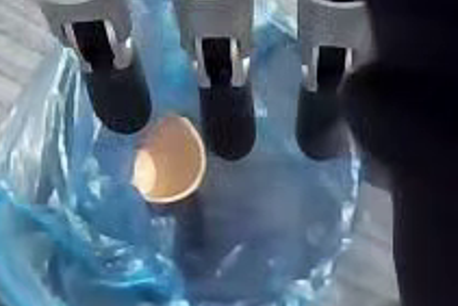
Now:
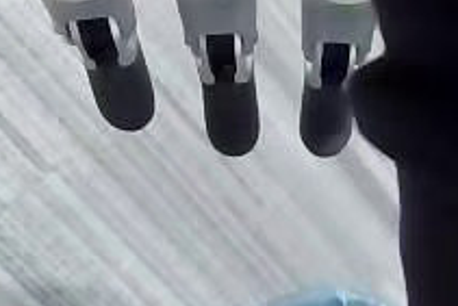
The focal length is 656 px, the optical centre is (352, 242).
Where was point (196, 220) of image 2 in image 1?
[20, 8]
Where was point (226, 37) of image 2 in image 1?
on the gripper
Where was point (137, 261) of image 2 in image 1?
out of view
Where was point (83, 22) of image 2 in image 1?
on the gripper
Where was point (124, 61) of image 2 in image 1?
on the gripper
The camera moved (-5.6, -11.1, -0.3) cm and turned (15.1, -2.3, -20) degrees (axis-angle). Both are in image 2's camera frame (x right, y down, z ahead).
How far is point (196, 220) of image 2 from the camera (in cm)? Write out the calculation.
In image 1: (20, 8)
Lens distortion: small
With the camera's turn undone = (20, 8) rotated by (-15.1, 2.3, 20) degrees = (137, 105)
Disparity in y = 105 - 220 = -115 px
Pixels from centre = 105 - 242 = -137 px
Depth = (focal length * move down - pixels from centre * move ahead) / disparity = (656 * (-11.1) - (-137) * (-0.3)) / (-115) = (-7281.6 - 41.1) / (-115) = -7322.7 / (-115) = 63.7 cm
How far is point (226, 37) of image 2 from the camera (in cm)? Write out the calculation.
In image 1: it moves with the camera, so can't triangulate
Estimated depth ~ 14.1 cm
